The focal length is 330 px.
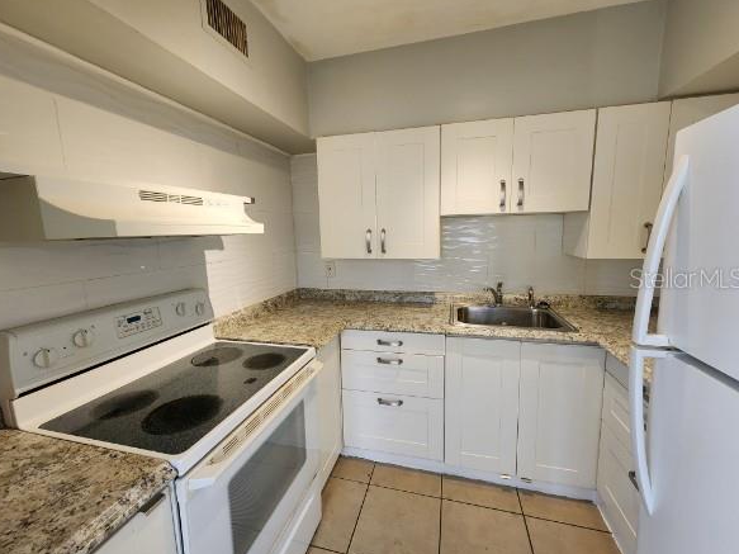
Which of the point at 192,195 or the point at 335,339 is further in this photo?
the point at 335,339

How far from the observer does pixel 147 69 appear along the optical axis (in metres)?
1.18

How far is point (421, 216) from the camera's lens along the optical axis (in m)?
1.96

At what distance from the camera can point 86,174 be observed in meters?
1.13

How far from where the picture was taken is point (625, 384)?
1353 mm

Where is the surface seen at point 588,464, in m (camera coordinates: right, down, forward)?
(1.10, 0.94, 1.63)

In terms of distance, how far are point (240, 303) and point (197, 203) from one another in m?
0.91

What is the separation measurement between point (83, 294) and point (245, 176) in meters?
1.09

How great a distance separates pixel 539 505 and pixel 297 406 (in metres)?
1.37

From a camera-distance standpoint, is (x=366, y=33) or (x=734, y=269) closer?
(x=734, y=269)

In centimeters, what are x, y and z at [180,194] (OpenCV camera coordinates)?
(-62, -27, 107)

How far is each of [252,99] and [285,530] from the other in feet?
5.98

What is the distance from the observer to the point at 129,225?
33.5 inches

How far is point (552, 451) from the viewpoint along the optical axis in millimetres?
1673

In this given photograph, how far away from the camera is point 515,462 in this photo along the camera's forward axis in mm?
1735

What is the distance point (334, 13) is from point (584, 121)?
4.56 feet

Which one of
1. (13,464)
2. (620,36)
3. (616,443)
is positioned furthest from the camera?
(620,36)

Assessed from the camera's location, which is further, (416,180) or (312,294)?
(312,294)

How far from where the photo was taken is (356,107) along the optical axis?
2.08m

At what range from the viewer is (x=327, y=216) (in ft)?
6.90

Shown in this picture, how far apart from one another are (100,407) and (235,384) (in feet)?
1.32

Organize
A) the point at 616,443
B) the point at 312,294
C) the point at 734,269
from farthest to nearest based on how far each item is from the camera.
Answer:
the point at 312,294 > the point at 616,443 > the point at 734,269

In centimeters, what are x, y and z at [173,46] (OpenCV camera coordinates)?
(-65, -77, 108)
